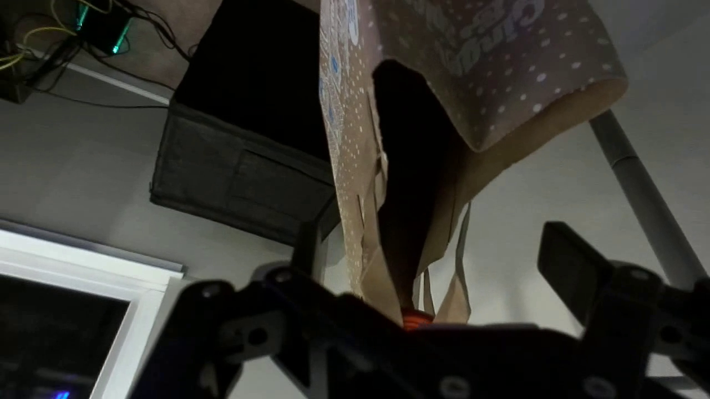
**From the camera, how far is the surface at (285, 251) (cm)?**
In camera coordinates, the surface at (285, 251) has a depth of 171 cm.

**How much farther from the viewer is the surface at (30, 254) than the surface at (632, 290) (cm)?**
The camera's distance to the surface at (30, 254) is greater than its distance to the surface at (632, 290) by 123 cm.

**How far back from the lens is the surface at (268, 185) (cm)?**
The camera is separated from the surface at (268, 185) by 135 cm.

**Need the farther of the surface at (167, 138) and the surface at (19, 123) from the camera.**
Of the surface at (167, 138) and the surface at (19, 123), the camera is farther from the surface at (19, 123).

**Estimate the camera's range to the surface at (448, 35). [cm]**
From the viewpoint of this photo, the surface at (448, 35) is 26 cm away.

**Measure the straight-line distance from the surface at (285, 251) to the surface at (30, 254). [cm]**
In the real scene, the surface at (285, 251) and the surface at (30, 254) are separated by 86 cm, point to point.

